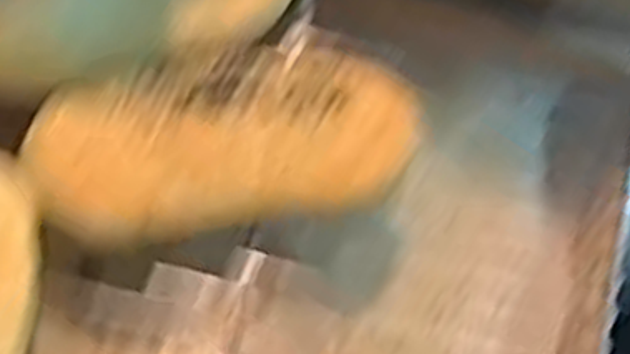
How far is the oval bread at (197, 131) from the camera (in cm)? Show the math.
Endpoints: (27, 179), (421, 106)
Physical size ~ 16.2 cm
Size in the image = sqrt((421 - 27)**2 + (179 - 106)**2) = 401 px
Focal length ~ 1230 px
Depth = focal length * physical size / size in the image = 1230 * 16.2 / 401 = 49.7 cm
